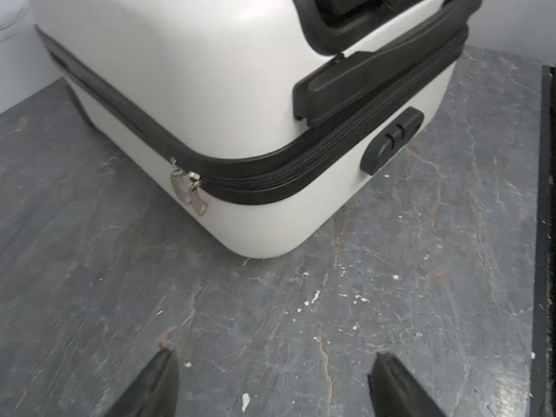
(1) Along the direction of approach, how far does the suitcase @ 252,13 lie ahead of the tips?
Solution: about 11.4 cm
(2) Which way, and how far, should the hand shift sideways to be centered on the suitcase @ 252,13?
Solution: left: 1.2 cm
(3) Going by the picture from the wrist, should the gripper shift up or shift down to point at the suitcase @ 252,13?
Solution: up
